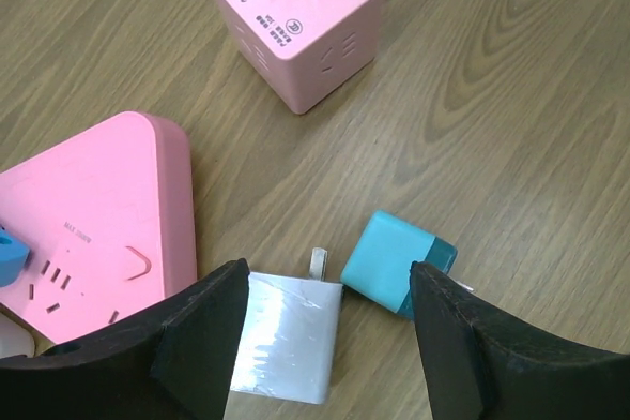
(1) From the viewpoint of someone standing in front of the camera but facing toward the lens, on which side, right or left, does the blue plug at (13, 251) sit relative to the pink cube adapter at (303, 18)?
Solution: Right
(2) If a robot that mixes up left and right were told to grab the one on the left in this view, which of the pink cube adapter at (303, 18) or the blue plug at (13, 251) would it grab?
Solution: The pink cube adapter
